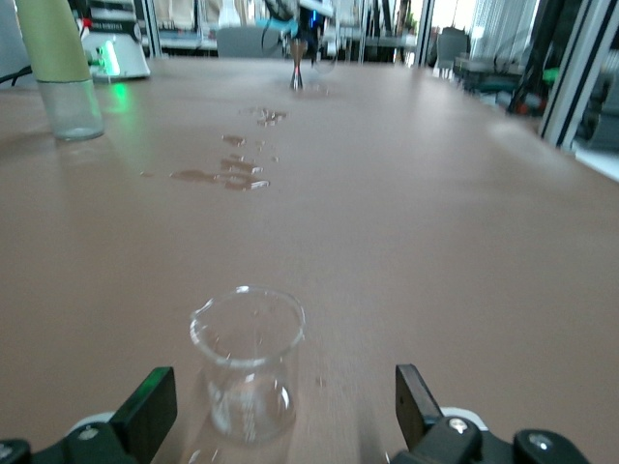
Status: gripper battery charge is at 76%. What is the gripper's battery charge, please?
It is at 76%.
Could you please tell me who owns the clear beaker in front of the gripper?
I'm sorry, but the photo can't show who owns the beaker.
Work out how far the spot at 313,217 is from the camera's viewpoint. A rough figure will do.
383 millimeters
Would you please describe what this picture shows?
A clear beaker stands on a brown tabletop between two black gripper fingers, with spilled liquid further back, a yellow-green and clear container at the left, and a cluttered room with robotic equipment in the background.
Give me the range from the camera to the tall yellow-green bottle located at 58,62. A rough figure will do.
519 millimeters
By how much does the camera's distance to the spot at 230,195 exceed its distance to the spot at 473,414? A rough figure will do.
232 millimeters
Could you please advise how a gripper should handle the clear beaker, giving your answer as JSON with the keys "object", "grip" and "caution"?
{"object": "clear beaker", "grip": "close both fingers gently around the sides of the body", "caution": "use low force and move slowly, as it may be fragile and its surface may be wet"}
What depth would a depth sensor at the camera report for the spot at 332,335? A rough figure will do.
242 millimeters
